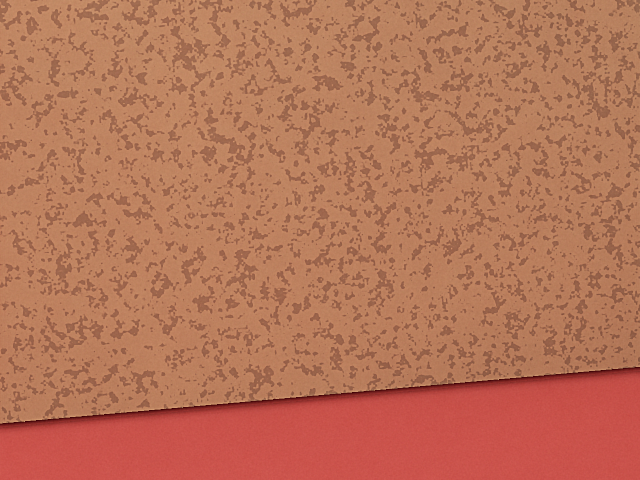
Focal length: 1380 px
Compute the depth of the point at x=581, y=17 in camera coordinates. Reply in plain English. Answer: 28 centimetres or so.
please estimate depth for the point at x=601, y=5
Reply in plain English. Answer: About 28 centimetres from the camera.
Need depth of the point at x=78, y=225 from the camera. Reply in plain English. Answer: Maybe 27 centimetres.
